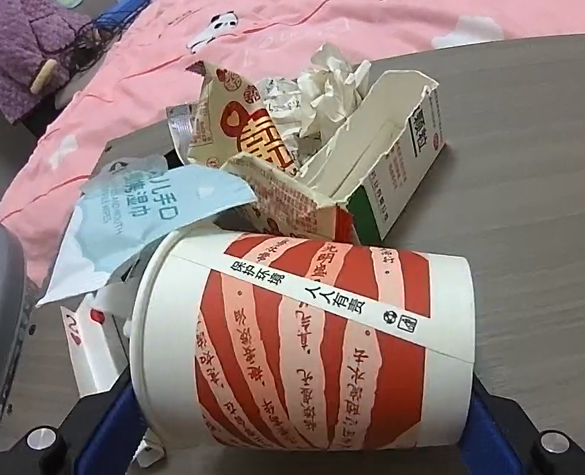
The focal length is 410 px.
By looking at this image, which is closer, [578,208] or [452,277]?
[452,277]

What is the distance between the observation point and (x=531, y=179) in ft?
0.53

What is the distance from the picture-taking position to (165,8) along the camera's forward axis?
3.173 ft

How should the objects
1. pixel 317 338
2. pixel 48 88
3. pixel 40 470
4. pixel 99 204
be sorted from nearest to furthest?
pixel 40 470 < pixel 317 338 < pixel 99 204 < pixel 48 88

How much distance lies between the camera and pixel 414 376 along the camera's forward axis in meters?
0.09

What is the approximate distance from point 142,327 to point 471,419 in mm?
85

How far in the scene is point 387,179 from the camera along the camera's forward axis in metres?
0.16

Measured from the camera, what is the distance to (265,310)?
9.4 centimetres

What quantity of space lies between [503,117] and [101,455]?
0.22 meters

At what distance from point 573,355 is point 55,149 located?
66.9cm

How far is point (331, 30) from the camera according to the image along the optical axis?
46.7 cm

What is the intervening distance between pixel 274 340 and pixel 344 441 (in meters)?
0.03

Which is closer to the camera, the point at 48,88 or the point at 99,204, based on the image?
the point at 99,204

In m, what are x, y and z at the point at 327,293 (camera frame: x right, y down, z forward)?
(0.008, 0.013, 0.095)

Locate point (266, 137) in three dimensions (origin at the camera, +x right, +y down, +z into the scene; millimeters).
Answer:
(-11, -42, 171)

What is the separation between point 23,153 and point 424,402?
1.77 meters

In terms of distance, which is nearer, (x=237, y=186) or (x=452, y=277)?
(x=452, y=277)

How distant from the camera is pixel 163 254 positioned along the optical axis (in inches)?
4.15

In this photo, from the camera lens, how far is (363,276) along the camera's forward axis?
9.8 centimetres

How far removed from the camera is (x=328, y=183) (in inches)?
6.09

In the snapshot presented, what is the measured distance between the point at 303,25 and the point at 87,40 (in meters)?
1.09

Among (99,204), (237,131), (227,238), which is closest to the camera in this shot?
(227,238)

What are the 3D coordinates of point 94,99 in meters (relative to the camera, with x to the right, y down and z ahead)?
(-0.343, -0.240, 0.631)
